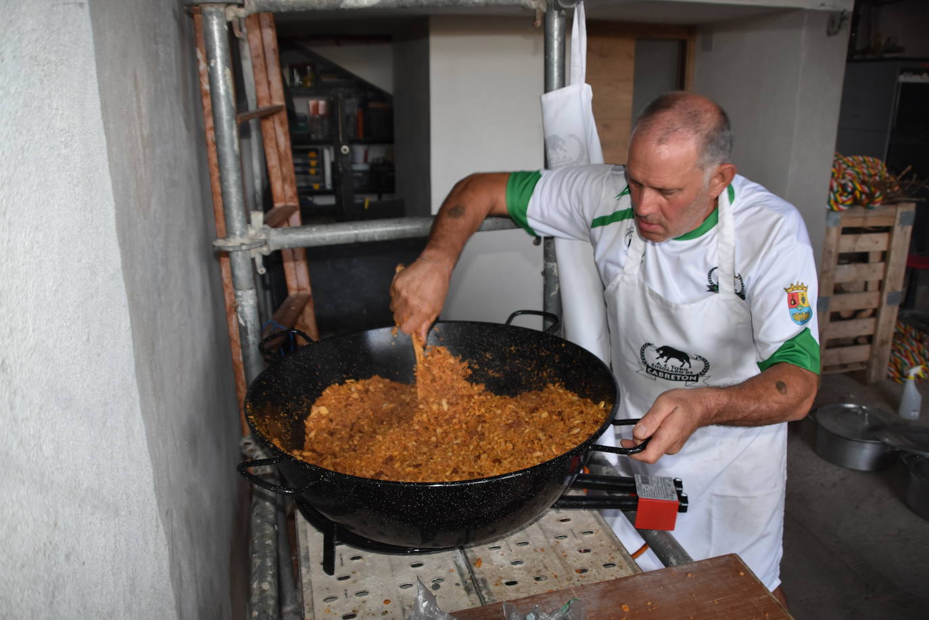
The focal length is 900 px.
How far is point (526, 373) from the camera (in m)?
2.164
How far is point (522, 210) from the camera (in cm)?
236.6
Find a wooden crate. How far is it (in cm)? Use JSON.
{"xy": [862, 286], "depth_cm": 448.3}
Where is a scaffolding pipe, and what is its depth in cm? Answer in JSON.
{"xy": [230, 183], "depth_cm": 199.7}
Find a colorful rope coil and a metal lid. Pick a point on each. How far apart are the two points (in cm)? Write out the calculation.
Colorful rope coil: at (859, 182), depth: about 424.0 cm
Metal lid: at (853, 421), depth: about 391.4 cm
Difference across the image: about 109.7 cm
Depth difference = 424.0 - 391.4 = 32.6 cm
Total distance = sqrt(difference across the image^2 + depth difference^2) = sqrt(109.7^2 + 32.6^2) = 114.4 cm
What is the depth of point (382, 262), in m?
4.180
